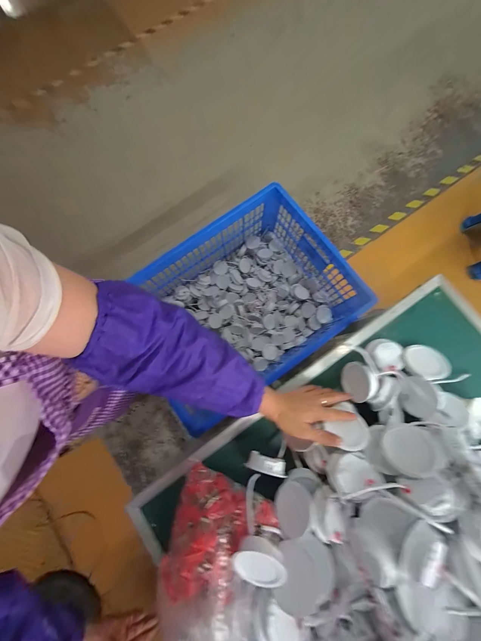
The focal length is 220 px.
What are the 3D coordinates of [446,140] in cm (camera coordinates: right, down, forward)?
(137.8, -120.4, 149.9)

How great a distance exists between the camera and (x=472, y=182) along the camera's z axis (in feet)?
4.177

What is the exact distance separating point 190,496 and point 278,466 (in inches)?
6.29

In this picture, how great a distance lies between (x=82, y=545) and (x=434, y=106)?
3068mm

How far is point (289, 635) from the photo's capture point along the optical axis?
0.297 m

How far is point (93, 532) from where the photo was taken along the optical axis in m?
1.092

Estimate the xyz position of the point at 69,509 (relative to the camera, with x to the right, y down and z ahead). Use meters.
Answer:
(-0.850, 0.936, 1.110)

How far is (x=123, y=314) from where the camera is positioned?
23.1 cm

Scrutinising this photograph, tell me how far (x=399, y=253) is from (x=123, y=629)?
1.759m

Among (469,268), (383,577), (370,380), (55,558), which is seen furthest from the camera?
(469,268)

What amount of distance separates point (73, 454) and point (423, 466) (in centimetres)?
156.7

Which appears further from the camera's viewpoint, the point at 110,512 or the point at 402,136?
the point at 402,136

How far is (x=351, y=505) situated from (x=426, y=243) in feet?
5.016

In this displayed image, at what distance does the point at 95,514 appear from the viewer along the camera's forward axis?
44.01 inches

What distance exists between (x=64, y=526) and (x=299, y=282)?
1653mm

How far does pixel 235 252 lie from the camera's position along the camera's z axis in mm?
1177

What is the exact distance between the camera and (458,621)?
0.274 metres

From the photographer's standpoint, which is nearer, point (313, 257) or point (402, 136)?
point (313, 257)

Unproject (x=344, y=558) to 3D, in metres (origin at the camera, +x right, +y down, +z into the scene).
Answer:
(0.163, 0.371, 0.350)

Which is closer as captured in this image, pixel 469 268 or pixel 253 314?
pixel 253 314

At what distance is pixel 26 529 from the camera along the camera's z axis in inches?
41.02

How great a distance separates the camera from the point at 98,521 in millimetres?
1110

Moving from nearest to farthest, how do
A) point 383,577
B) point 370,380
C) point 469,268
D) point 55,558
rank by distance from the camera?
1. point 383,577
2. point 370,380
3. point 55,558
4. point 469,268
